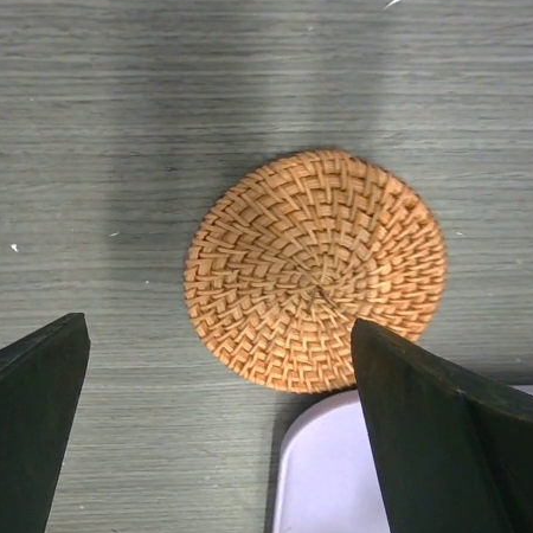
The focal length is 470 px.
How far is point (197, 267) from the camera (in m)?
0.169
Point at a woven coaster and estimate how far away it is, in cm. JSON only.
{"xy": [321, 242], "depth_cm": 16.6}
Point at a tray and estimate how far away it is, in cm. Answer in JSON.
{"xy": [328, 501], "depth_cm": 22.8}
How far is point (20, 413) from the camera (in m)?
0.099
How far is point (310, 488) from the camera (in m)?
0.223
